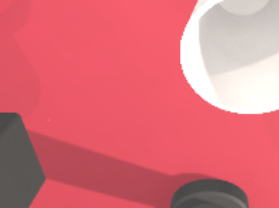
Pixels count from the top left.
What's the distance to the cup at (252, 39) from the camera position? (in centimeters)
22.9 cm
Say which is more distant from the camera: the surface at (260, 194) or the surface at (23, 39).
the surface at (260, 194)
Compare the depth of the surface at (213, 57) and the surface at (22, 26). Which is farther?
the surface at (22, 26)
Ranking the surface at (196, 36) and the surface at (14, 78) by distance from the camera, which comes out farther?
the surface at (14, 78)
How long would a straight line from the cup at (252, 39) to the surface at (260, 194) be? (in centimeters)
22.3 cm
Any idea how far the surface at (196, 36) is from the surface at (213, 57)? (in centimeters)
2.1 cm
